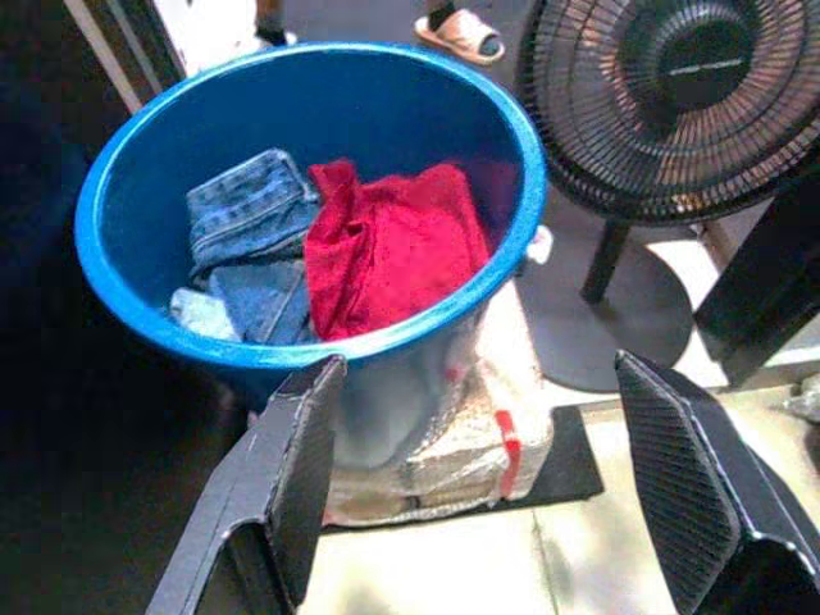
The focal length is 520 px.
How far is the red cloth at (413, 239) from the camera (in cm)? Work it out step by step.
True size ≈ 13.8 cm
Endpoints: (305, 254), (480, 230)
Size in pixels = √((480 - 305)² + (254 - 230)²) = 177 px
Depth = focal length × true size / size in pixels = 520 × 13.8 / 177 = 40.5 cm
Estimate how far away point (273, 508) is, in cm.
7.1
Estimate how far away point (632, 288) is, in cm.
87.6
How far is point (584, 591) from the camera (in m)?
0.69
